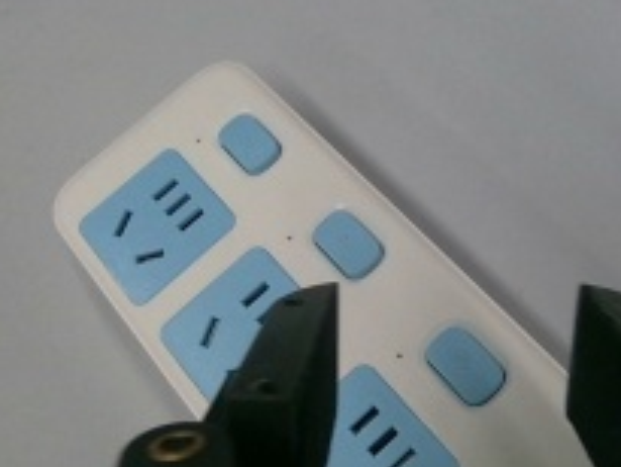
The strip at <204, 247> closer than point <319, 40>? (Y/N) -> Y
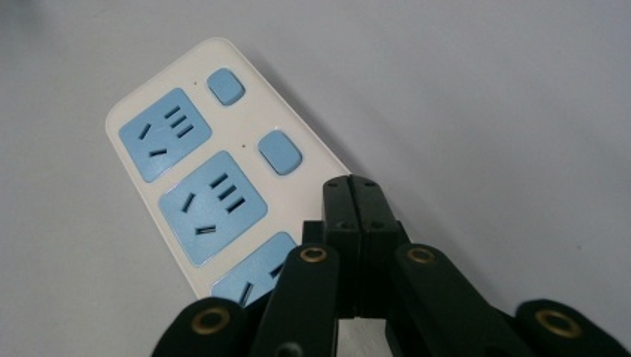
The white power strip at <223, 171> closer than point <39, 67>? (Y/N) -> Y
